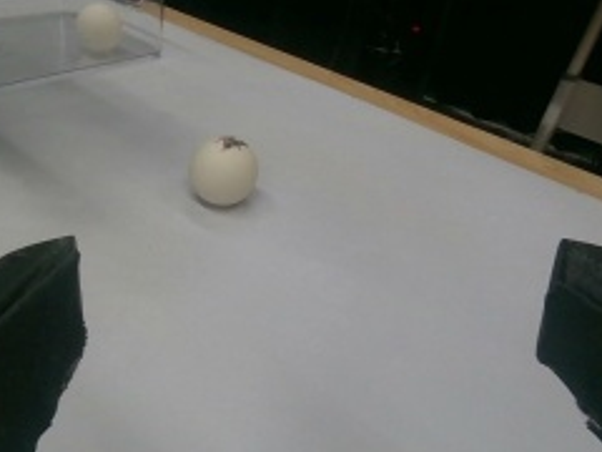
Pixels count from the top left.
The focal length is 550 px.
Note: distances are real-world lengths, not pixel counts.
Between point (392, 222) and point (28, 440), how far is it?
About 283 mm apart.
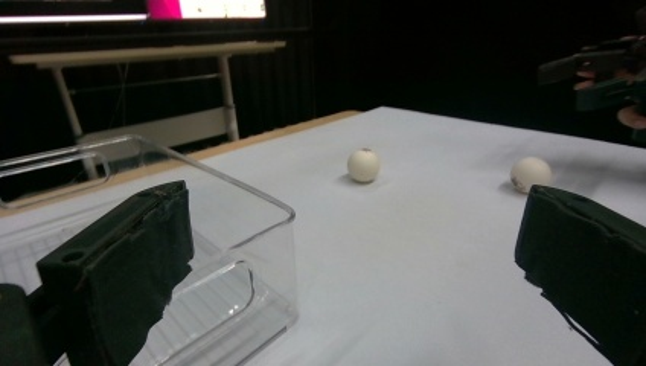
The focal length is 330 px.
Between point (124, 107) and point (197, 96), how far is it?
About 394 mm apart.
